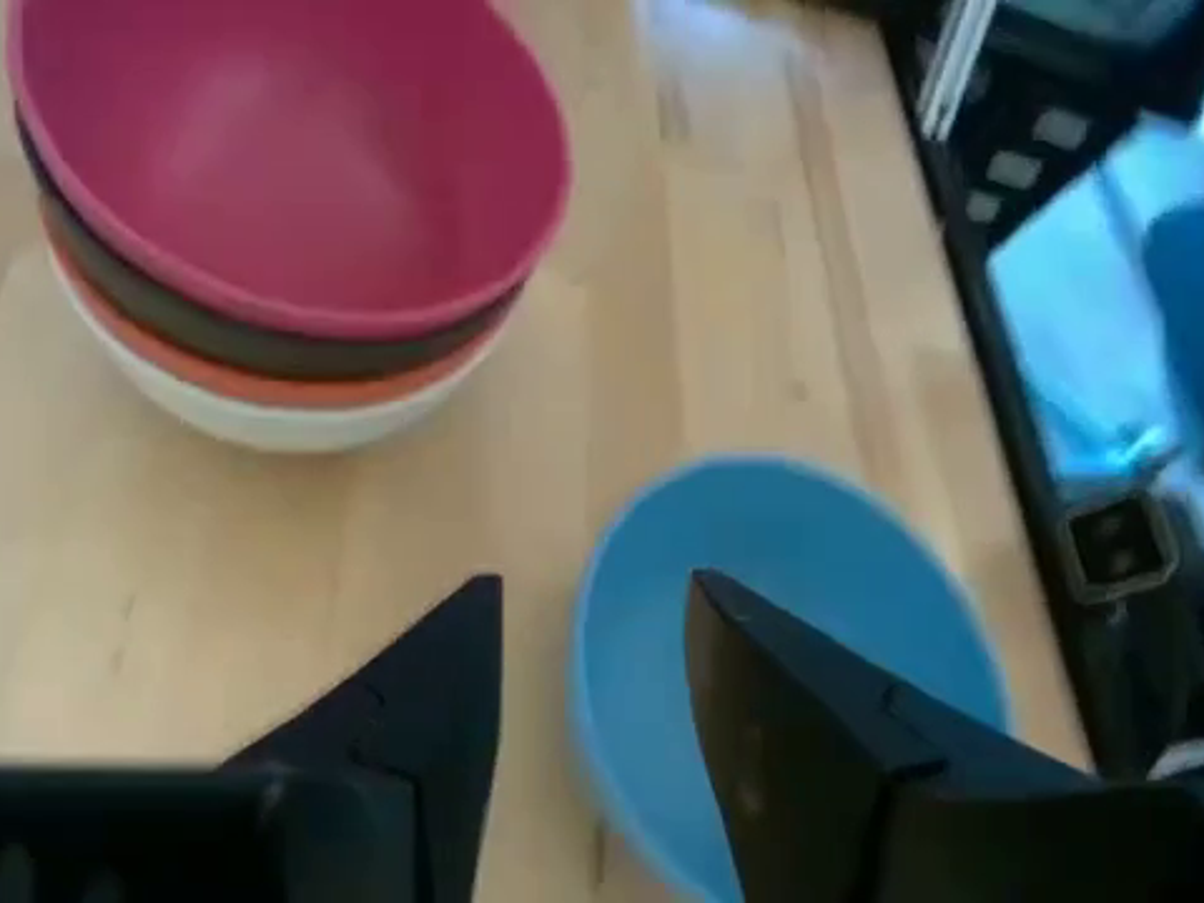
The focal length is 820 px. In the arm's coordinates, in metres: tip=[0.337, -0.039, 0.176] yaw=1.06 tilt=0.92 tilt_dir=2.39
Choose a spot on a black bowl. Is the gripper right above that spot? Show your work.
Black bowl: pixel (272, 352)
Where the gripper would land: (370, 800)
Offset right in the image ~ -0.050 m
Offset up in the image ~ 0.092 m
Image right, in the arm's axes = (cos(yaw), sin(yaw)) = (cos(1.06), sin(1.06)) = (0.489, 0.872)
Image up, in the arm's axes = (-sin(yaw), cos(yaw)) = (-0.872, 0.489)
Move = offset right * image right + offset up * image up = -0.050 * (0.489, 0.872) + 0.092 * (-0.872, 0.489) = (-0.105, 0.001) m
New position = tip + move = (0.337, -0.039) + (-0.105, 0.001) = (0.232, -0.038) m
Distance to move = sqrt((-0.105)**2 + 0.001**2) = 0.105 m
Lined up (within 0.02 m)? 0.105 >= 0.02, so no
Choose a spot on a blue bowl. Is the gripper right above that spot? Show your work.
Blue bowl: pixel (758, 517)
Where the gripper would land: (370, 800)
Offset right in the image ~ 0.131 m
Offset up in the image ~ 0.100 m
Image right, in the arm's axes = (cos(yaw), sin(yaw)) = (cos(1.06), sin(1.06)) = (0.489, 0.872)
Image up, in the arm's axes = (-sin(yaw), cos(yaw)) = (-0.872, 0.489)
Move = offset right * image right + offset up * image up = 0.131 * (0.489, 0.872) + 0.100 * (-0.872, 0.489) = (-0.023, 0.163) m
New position = tip + move = (0.337, -0.039) + (-0.023, 0.163) = (0.314, 0.124) m
Distance to move = sqrt((-0.023)**2 + 0.163**2) = 0.165 m
Lined up (within 0.02 m)? 0.165 >= 0.02, so no
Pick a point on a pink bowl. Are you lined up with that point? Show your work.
Pink bowl: pixel (299, 149)
Where the gripper would land: (370, 800)
Offset right in the image ~ -0.056 m
Offset up in the image ~ 0.202 m
Image right, in the arm's axes = (cos(yaw), sin(yaw)) = (cos(1.06), sin(1.06)) = (0.489, 0.872)
Image up, in the arm's axes = (-sin(yaw), cos(yaw)) = (-0.872, 0.489)
Move = offset right * image right + offset up * image up = -0.056 * (0.489, 0.872) + 0.202 * (-0.872, 0.489) = (-0.204, 0.050) m
New position = tip + move = (0.337, -0.039) + (-0.204, 0.050) = (0.133, 0.011) m
Distance to move = sqrt((-0.204)**2 + 0.050**2) = 0.210 m
Lined up (within 0.02 m)? 0.210 >= 0.02, so no
